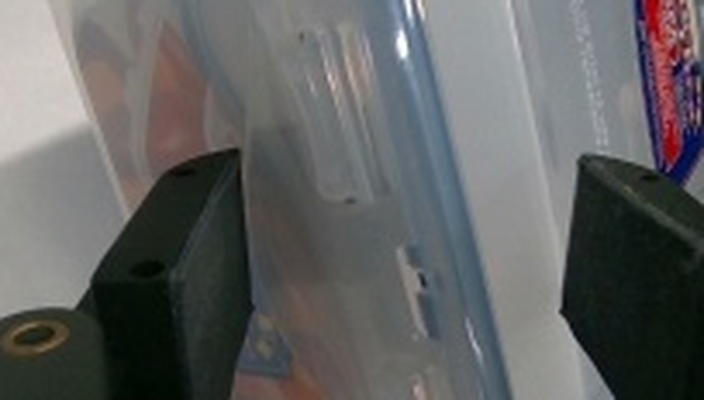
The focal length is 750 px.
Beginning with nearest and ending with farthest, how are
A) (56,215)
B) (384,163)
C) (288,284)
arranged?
1. (384,163)
2. (288,284)
3. (56,215)

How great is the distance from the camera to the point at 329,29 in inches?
3.83

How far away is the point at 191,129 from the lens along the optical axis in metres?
0.13

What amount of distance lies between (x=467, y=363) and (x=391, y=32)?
4.7cm

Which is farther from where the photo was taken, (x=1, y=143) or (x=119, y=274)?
(x=1, y=143)

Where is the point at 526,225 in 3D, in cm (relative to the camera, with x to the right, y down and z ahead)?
(3.2, 0.5, 13.8)

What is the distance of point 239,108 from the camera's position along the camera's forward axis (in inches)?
4.62

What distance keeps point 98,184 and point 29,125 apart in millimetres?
18

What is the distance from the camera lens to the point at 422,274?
0.10 meters

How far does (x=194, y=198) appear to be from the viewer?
0.318ft

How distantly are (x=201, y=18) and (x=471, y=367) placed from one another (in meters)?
0.07

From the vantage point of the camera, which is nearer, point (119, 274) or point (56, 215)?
point (119, 274)

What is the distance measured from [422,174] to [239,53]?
0.03 metres

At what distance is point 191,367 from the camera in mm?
81

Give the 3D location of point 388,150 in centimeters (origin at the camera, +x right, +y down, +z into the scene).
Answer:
(0.5, -0.6, 9.8)

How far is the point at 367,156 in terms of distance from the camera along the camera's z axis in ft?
0.33

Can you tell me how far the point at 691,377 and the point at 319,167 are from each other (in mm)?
56

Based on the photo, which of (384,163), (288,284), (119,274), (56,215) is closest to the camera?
(119,274)

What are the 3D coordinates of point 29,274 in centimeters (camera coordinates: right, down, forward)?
(-6.1, 1.4, 14.2)

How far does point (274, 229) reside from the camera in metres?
0.12

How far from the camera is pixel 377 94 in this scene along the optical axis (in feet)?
0.32

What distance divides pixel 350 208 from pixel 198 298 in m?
0.03
